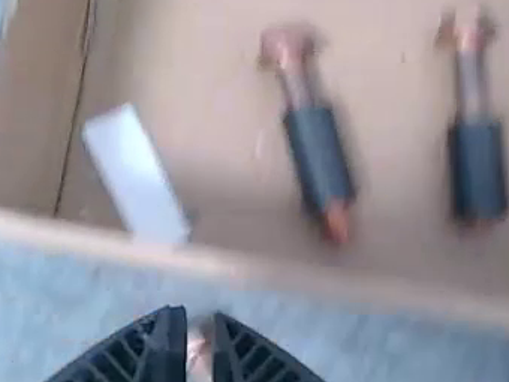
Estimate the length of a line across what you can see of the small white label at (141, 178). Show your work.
Actual size ≈ 2.0 cm
Edges: (109, 194), (163, 168)
Size in pixels = √((163 - 109)² + (194 - 168)²) = 60 px
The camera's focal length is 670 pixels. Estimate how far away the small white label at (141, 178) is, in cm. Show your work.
Distance from the camera = focal length × actual size / size in pixels = 670 × 2.0 / 60 = 22.3 cm
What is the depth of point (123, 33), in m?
0.235
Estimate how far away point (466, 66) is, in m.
0.228
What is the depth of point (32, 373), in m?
0.221
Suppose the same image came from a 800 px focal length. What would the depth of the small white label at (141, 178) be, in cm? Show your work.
Distance from the camera = focal length × actual size / size in pixels = 800 × 2.0 / 60 = 26.7 cm
